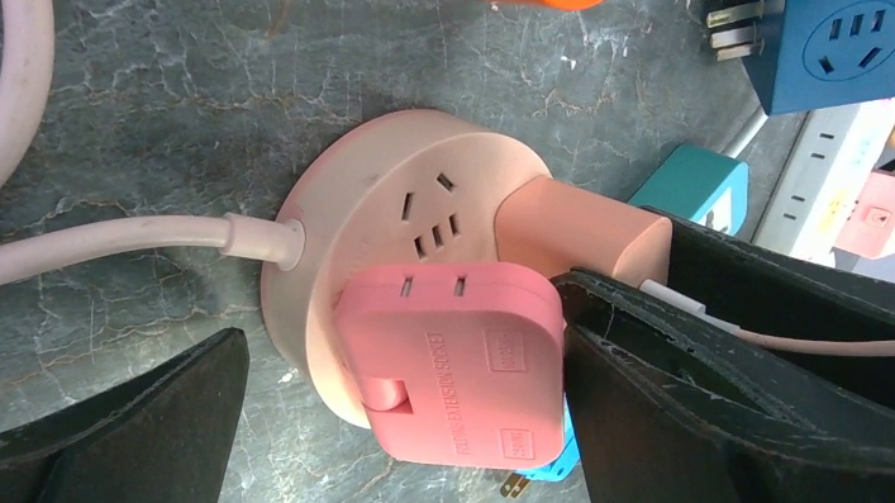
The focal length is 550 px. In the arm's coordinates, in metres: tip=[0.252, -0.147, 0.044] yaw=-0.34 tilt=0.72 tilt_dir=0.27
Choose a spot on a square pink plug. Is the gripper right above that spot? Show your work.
Square pink plug: pixel (458, 357)
Spot straight below the gripper: (401, 340)
Error right in the image ≈ -0.001 m
Error up in the image ≈ 0.008 m (measured in the arm's xy plane; from this camera angle, the point appears below the landing spot)
Image right, in the arm's axes = (cos(yaw), sin(yaw)) = (cos(-0.34), sin(-0.34)) = (0.943, -0.333)
Image up, in the arm's axes = (-sin(yaw), cos(yaw)) = (0.333, 0.943)
Move = error right × image right + error up × image up = -0.001 × (0.943, -0.333) + 0.008 × (0.333, 0.943) = (0.002, 0.008) m
New position = tip + move = (0.252, -0.147) + (0.002, 0.008) = (0.254, -0.139) m
Distance to move = √(0.002² + 0.008²) = 0.008 m
Lined up (within 0.02 m)? 0.008 < 0.02, so yes
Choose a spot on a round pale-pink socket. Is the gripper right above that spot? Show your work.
Round pale-pink socket: pixel (370, 181)
Spot straight below the gripper: (401, 340)
Error right in the image ≈ -0.001 m
Error up in the image ≈ 0.042 m
Image right, in the arm's axes = (cos(yaw), sin(yaw)) = (cos(-0.34), sin(-0.34)) = (0.943, -0.333)
Image up, in the arm's axes = (-sin(yaw), cos(yaw)) = (0.333, 0.943)
Move = error right × image right + error up × image up = -0.001 × (0.943, -0.333) + 0.042 × (0.333, 0.943) = (0.013, 0.040) m
New position = tip + move = (0.252, -0.147) + (0.013, 0.040) = (0.265, -0.107) m
Distance to move = √(0.013² + 0.040²) = 0.042 m
Lined up (within 0.02 m)? 0.042 ≥ 0.02, so no
